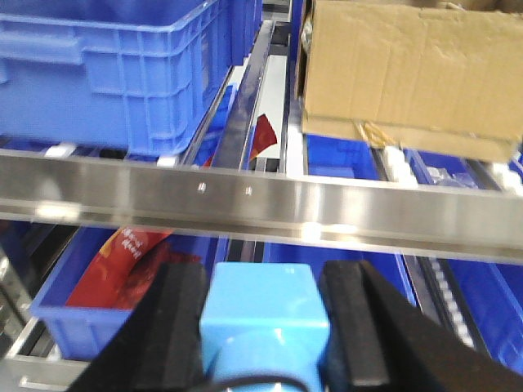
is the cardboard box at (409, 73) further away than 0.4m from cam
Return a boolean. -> True
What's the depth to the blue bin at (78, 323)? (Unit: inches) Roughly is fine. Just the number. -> 33
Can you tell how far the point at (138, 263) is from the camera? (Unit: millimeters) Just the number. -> 1128
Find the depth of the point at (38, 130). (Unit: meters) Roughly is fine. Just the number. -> 0.54
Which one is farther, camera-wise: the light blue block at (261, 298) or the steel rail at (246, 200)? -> steel rail
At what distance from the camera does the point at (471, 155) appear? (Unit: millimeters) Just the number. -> 570
